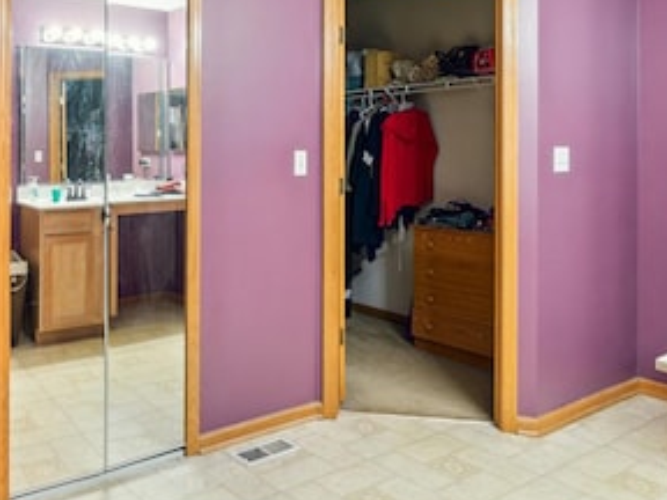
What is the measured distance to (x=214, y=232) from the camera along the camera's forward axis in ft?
9.02

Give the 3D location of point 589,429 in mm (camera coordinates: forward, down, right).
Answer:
(3348, 780, 1077)

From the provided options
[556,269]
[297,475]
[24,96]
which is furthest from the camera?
[556,269]

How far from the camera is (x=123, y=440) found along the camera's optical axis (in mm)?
2552

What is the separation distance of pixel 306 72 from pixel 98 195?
114 cm

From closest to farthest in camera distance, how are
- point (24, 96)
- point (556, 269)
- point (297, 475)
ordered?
point (24, 96)
point (297, 475)
point (556, 269)

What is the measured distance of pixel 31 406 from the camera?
2.28m

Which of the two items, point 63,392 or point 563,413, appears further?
point 563,413

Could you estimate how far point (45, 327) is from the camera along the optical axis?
7.72 ft

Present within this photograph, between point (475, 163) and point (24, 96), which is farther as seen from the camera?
point (475, 163)

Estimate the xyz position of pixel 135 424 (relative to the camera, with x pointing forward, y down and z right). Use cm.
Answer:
(260, 69, -79)

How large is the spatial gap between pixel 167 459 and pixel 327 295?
3.38 feet

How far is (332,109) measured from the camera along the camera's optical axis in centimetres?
311

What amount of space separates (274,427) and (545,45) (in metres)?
2.03

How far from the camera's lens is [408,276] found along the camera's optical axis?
4.95 meters

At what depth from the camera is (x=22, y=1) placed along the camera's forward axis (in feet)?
6.90

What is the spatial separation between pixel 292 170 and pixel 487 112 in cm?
187

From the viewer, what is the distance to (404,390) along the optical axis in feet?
12.0

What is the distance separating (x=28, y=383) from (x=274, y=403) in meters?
1.13

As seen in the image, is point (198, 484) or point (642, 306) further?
point (642, 306)

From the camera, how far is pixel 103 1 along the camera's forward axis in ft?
7.59

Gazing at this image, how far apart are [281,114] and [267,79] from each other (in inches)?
6.5

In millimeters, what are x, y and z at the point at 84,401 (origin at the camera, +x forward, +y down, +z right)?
(2443, 573, -943)
